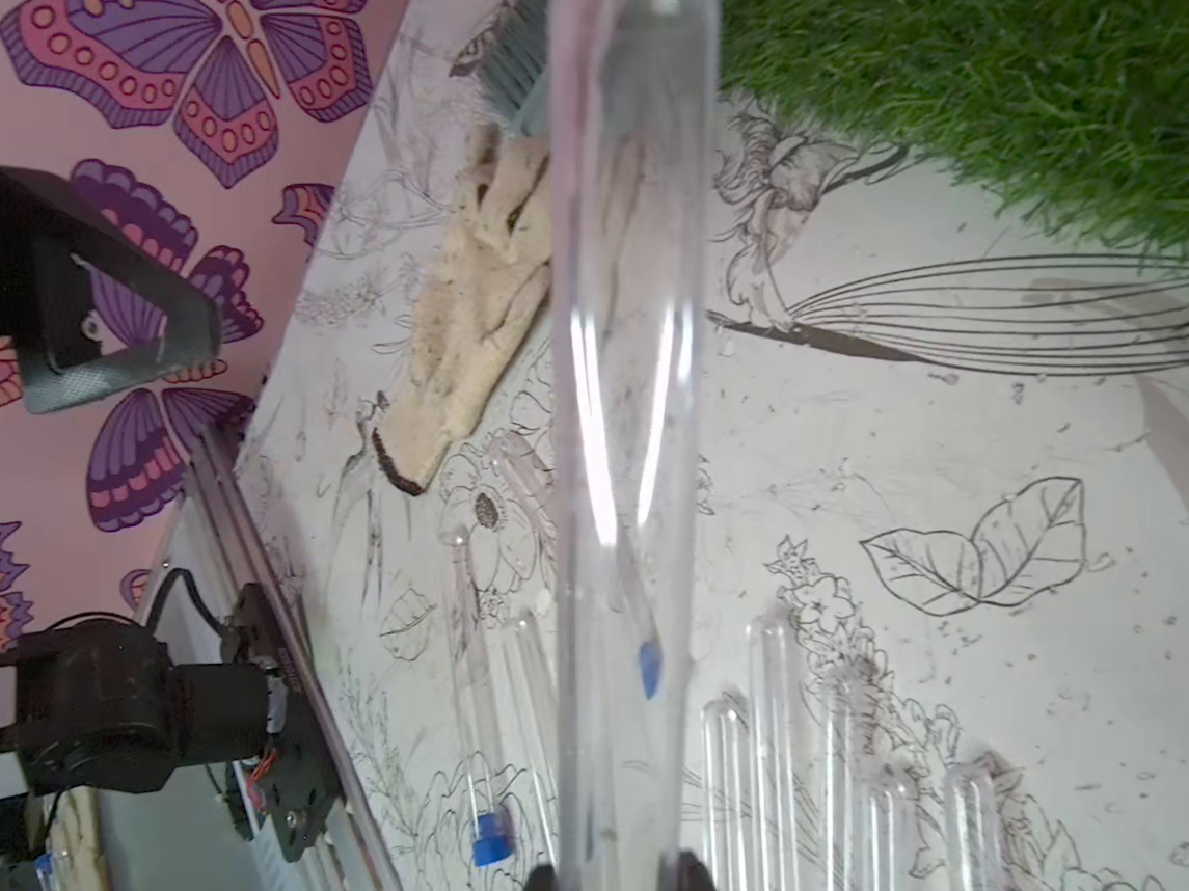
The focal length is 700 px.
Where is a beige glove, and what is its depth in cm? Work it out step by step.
Position in the image: (483, 292)
Edge pixels: (413, 493), (538, 138)
Size in the image = sqrt((538 - 413)^2 + (493 - 138)^2) = 376 px
Actual size ≈ 19.7 cm
Depth = focal length * actual size / size in the image = 700 * 19.7 / 376 = 36.7 cm
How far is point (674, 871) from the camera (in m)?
0.09
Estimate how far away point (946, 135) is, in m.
0.22
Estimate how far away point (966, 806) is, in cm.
21.0
